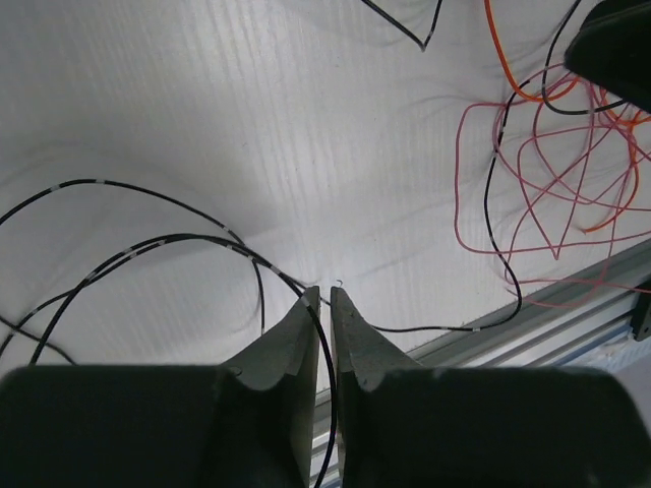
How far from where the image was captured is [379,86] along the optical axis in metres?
0.166

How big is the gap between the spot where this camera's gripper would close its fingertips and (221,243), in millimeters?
51

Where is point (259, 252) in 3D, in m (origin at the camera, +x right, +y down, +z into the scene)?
(-0.026, 0.000, 0.182)

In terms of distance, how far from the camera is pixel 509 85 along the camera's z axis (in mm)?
191

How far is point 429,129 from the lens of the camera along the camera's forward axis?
18.5 cm

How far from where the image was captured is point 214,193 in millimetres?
161

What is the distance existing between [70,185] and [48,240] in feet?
0.076

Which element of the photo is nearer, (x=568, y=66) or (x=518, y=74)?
(x=568, y=66)

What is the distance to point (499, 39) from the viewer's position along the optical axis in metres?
0.177

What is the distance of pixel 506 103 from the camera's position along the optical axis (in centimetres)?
19.5

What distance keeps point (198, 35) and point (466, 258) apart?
0.607 ft

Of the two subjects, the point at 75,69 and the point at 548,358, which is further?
the point at 548,358

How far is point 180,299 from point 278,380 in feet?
0.402

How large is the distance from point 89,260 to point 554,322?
1.086 feet

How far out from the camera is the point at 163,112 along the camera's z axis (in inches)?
5.53

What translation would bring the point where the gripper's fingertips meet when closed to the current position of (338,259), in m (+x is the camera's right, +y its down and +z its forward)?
(0.013, -0.014, 0.052)

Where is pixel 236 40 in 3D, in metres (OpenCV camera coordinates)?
(-0.028, -0.075, 0.138)

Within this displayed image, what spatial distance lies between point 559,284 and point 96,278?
30.6cm

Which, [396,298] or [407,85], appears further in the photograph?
[396,298]

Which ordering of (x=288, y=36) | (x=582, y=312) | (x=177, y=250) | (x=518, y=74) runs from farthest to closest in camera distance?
(x=582, y=312)
(x=518, y=74)
(x=177, y=250)
(x=288, y=36)

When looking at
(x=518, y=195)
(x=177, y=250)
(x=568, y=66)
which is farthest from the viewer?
(x=518, y=195)

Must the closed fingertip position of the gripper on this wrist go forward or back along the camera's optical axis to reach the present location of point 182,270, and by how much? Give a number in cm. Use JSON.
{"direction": "forward", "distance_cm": 2.2}

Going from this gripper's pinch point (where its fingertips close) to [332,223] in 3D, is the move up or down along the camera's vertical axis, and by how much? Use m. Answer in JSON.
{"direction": "up", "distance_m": 0.031}

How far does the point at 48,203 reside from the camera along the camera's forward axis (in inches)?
5.53

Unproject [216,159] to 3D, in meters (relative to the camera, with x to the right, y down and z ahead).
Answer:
(-0.039, -0.037, 0.155)

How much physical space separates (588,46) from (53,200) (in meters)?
0.180

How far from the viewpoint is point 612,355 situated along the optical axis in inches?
14.72
